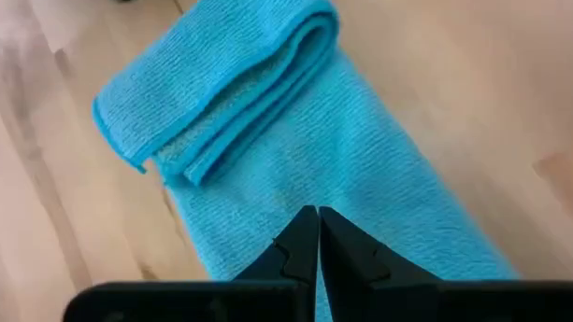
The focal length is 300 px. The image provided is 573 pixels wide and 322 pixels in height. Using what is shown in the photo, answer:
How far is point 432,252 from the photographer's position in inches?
4.42

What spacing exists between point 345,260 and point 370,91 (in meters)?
0.081

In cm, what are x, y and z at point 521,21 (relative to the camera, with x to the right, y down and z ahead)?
(9.1, -5.4, 11.6)

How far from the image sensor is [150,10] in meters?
0.172

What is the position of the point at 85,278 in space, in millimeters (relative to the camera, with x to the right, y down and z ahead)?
(-111, 65, 166)

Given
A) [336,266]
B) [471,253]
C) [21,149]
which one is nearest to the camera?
[336,266]

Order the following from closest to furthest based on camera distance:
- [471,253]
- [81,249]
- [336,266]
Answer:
[336,266], [471,253], [81,249]

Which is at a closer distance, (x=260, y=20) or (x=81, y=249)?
(x=260, y=20)

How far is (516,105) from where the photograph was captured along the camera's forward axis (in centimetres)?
11.3

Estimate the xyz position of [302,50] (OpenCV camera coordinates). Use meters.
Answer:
(0.007, -0.046, 0.128)

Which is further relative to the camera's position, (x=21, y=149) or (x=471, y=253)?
(x=21, y=149)

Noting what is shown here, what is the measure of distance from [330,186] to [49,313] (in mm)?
177

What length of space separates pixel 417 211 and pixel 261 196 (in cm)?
6.4

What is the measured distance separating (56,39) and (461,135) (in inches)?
9.34

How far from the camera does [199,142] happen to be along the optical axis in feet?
0.424

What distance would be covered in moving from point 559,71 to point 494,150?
36mm

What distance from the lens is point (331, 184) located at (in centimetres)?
12.6

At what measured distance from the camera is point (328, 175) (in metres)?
0.127

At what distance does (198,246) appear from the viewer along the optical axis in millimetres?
141

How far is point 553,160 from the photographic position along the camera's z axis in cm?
10.8

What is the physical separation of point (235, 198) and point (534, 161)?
0.120 m

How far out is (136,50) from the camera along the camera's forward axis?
0.563 ft

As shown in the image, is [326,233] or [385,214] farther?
[385,214]
